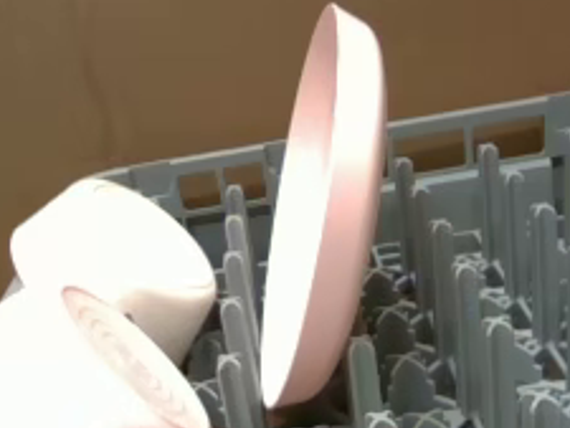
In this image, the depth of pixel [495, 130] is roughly 58.1 centimeters.
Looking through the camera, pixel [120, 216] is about 44.4 centimeters away.
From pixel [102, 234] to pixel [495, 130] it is 29.0 centimeters.
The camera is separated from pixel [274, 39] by 58.6 centimeters.
